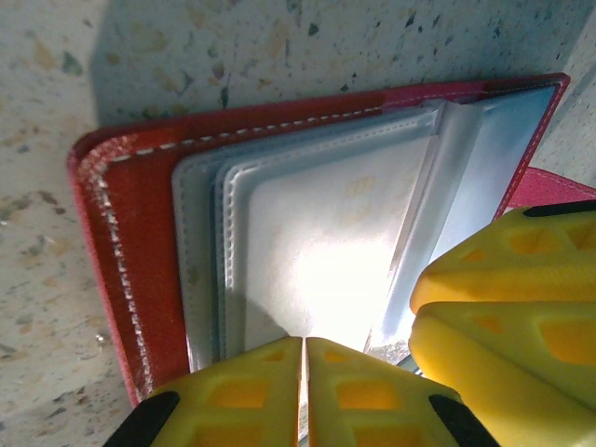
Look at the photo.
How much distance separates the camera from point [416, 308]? 9.7 cm.
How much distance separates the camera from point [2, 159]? 4.2 cm.
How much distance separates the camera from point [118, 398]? 7.6 cm.
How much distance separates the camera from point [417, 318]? 8.1 cm.
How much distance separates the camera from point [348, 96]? 7.1 cm.
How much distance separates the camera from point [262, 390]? 7.0 cm.
